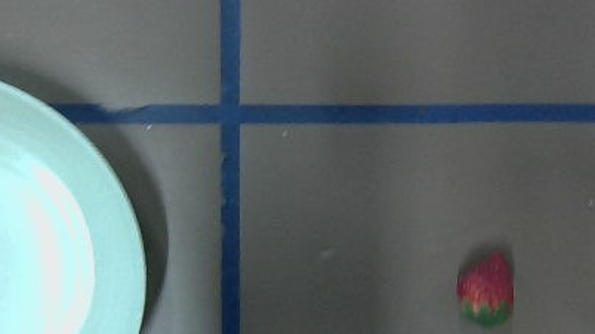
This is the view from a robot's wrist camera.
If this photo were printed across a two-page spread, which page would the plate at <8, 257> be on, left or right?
left
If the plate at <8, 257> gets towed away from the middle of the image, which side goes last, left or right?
right
